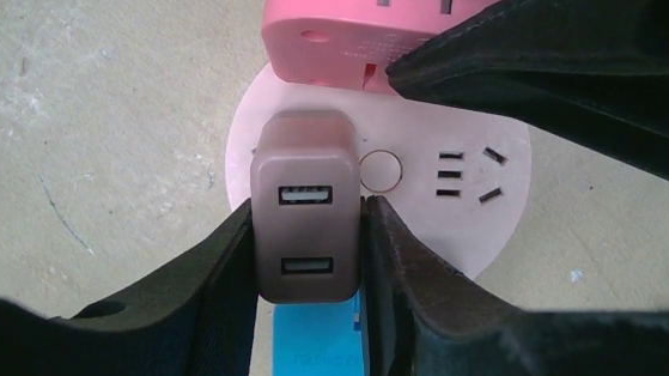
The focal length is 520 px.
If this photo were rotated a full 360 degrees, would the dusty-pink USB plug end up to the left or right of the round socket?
left
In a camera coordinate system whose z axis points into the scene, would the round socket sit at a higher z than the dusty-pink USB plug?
yes
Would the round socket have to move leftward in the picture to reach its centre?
yes
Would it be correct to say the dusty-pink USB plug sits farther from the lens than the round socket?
no
